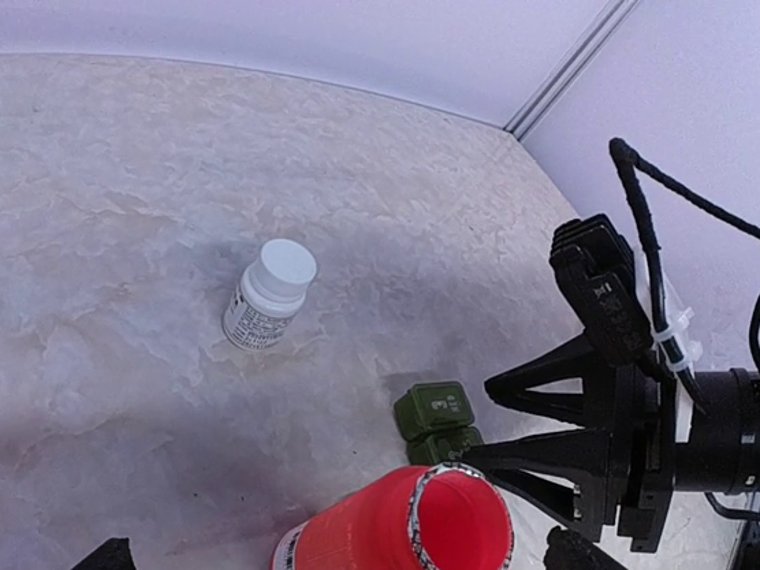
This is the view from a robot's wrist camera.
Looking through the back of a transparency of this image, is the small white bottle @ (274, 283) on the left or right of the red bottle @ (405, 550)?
right
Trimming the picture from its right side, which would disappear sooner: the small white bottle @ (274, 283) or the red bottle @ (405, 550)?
the red bottle
